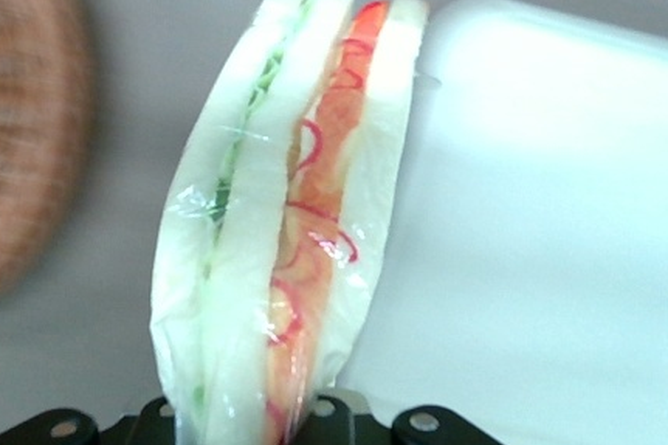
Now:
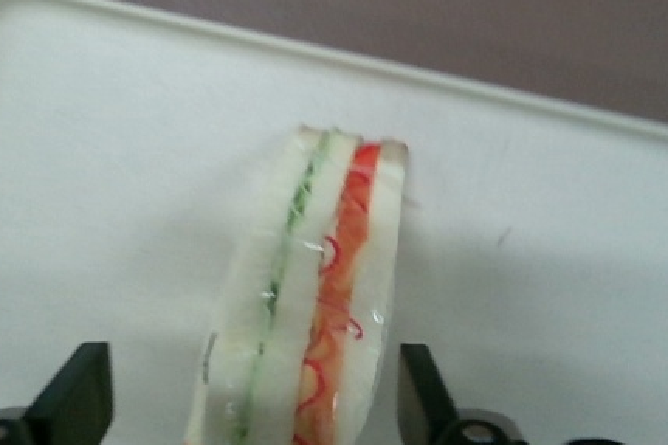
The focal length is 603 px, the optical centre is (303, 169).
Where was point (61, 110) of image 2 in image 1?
[515, 100]
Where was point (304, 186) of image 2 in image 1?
moved
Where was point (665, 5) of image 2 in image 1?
out of view
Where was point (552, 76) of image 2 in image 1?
out of view
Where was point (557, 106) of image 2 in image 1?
out of view
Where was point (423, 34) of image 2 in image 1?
out of view
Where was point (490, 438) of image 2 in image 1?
on the gripper
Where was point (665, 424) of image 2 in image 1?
out of view
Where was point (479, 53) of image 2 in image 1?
out of view
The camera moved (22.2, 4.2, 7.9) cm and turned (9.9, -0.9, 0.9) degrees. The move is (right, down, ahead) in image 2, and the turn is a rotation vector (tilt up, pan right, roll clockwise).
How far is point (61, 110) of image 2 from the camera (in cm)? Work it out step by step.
Match in image 1: (515, 100)
Lens distortion: small
Corrected for the turn = (515, 100) rotated by (-9.9, 0.9, -0.9) degrees = (524, 201)
Disparity in x = 524 - 61 = 463 px
Pixels from centre = 524 - 303 = 221 px
Depth = (focal length * move right - pixels from centre * move ahead) / disparity = (603 * 22.2 - 221 * 7.9) / 463 = (13386.6 - 1745.9) / 463 = 11640.7 / 463 = 25.1 cm
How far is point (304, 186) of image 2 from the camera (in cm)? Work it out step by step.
Match in image 1: it moved, so can't triangulate
Estimated depth ≈ 21.0 cm
